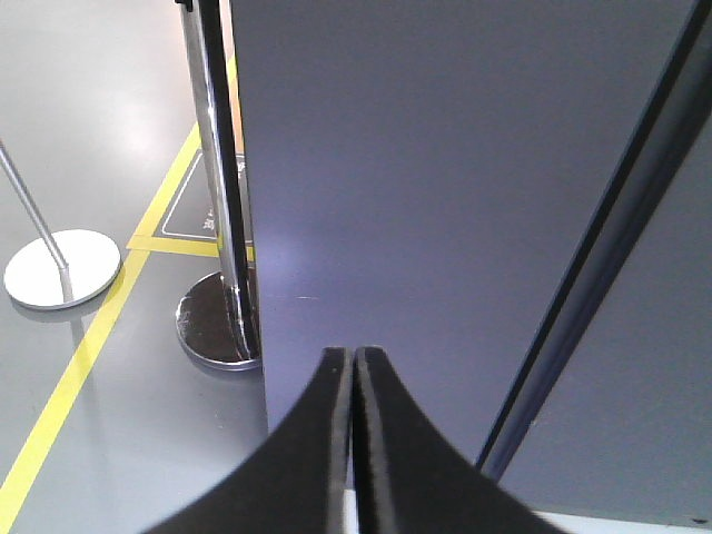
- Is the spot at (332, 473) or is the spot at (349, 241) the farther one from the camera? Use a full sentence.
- Seen from the camera, of the spot at (332, 473) and the spot at (349, 241) the further one is the spot at (349, 241).
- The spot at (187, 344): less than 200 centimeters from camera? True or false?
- true
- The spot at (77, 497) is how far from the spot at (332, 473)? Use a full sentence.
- As the crow flies, the spot at (332, 473) to the spot at (77, 497) is 121.9 centimeters.
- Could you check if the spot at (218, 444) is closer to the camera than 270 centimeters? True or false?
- true
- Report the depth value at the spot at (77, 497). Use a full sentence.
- The image puts the spot at (77, 497) at a depth of 106.7 centimeters.
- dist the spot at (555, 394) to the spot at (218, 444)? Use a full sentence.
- The spot at (555, 394) and the spot at (218, 444) are 71.0 centimeters apart.
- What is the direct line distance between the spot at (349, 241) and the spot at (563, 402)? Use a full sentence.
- Measured in 3D, the distance from the spot at (349, 241) to the spot at (563, 402) is 43.0 centimeters.
